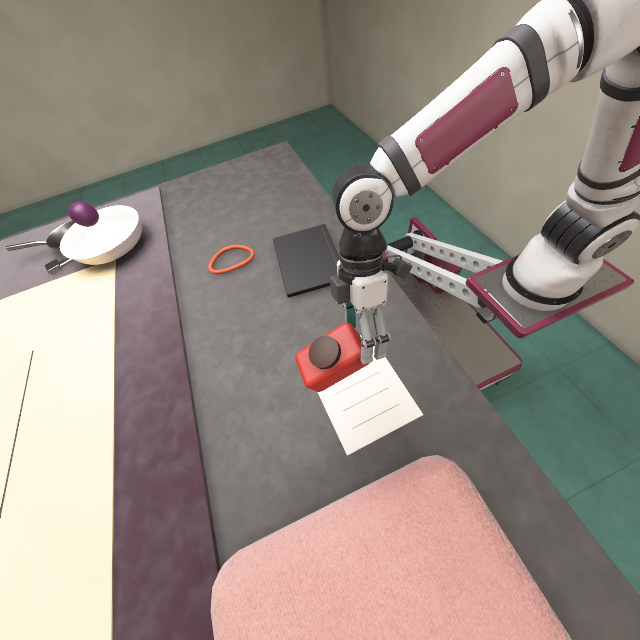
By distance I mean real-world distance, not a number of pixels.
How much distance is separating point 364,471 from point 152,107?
3793mm

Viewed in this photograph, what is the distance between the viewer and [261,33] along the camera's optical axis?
271.7cm

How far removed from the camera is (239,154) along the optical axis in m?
3.040

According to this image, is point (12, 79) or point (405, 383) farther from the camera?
point (12, 79)

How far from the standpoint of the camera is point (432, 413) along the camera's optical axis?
708mm

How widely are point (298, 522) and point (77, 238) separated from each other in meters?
1.396

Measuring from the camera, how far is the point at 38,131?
8.654 feet

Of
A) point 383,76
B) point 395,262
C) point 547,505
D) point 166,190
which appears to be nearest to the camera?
point 395,262

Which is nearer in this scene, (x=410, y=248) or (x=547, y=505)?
(x=547, y=505)

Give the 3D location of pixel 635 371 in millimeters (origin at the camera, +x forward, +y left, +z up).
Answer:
(1386, -1583, -258)

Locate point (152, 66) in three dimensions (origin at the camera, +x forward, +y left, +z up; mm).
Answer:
(2602, 1579, 2389)

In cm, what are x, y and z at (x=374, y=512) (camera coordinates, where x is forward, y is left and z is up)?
(51.3, -10.1, -35.8)

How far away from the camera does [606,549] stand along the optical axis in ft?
3.494

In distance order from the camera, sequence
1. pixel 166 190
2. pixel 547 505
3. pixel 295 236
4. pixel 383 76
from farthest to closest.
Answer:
1. pixel 383 76
2. pixel 166 190
3. pixel 295 236
4. pixel 547 505

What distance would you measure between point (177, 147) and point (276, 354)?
3449 mm

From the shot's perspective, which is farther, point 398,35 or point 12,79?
point 12,79

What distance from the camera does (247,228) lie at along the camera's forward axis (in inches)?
46.83

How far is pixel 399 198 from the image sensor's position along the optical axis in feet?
7.590

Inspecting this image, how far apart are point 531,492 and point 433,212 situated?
2039 millimetres

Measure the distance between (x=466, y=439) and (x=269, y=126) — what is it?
12.573 ft

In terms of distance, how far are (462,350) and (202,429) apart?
114.7 cm

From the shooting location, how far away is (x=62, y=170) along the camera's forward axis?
2.923 m

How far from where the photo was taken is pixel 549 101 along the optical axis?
4.297 ft
